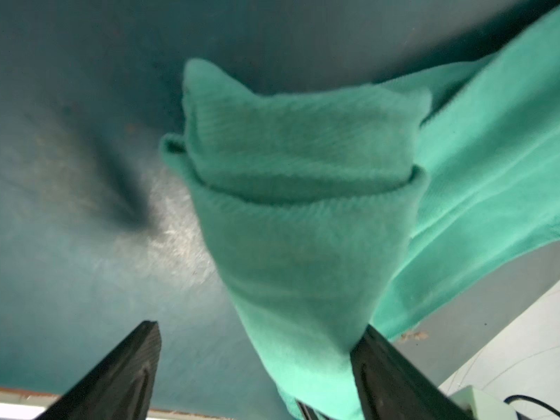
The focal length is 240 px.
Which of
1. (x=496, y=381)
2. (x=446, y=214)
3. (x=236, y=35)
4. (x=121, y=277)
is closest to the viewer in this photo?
(x=236, y=35)

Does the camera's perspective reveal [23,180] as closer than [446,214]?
Yes

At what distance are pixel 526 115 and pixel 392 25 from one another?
10.8cm

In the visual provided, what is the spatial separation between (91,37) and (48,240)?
3.08 inches

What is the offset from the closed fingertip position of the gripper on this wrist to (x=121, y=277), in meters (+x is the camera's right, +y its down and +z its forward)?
(-0.072, -0.017, 0.018)

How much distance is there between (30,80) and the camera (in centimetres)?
6.9

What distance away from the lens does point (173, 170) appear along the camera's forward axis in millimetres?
97

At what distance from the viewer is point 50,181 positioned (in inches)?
3.26

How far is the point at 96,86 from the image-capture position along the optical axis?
77mm

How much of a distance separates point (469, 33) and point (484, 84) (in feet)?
0.090

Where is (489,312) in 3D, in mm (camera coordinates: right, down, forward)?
(342, 159, 427)

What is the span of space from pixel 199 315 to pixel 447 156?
7.15 inches

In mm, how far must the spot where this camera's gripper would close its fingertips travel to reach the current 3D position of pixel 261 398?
184

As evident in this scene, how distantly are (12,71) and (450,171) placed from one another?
0.703ft

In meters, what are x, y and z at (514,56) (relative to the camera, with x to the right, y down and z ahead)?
(0.127, -0.079, 0.141)

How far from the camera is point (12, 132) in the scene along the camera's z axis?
7.2 cm

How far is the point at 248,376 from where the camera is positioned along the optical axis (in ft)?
0.671

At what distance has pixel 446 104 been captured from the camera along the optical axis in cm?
13.7

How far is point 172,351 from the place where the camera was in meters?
0.153

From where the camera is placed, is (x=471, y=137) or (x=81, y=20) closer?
(x=81, y=20)

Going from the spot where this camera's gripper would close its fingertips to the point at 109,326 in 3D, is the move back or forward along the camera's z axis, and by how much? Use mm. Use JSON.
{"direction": "forward", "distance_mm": 27}

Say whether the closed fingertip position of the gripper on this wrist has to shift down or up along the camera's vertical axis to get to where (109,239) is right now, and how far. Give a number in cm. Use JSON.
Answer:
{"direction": "up", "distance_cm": 3.6}

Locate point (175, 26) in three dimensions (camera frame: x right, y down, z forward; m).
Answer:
(-0.038, -0.062, 0.080)

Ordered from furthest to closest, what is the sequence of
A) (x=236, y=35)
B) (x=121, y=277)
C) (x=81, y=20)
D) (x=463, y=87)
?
(x=463, y=87)
(x=121, y=277)
(x=236, y=35)
(x=81, y=20)

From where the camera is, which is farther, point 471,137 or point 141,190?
point 471,137

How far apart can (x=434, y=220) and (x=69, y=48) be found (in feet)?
0.674

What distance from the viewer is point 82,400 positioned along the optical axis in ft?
0.183
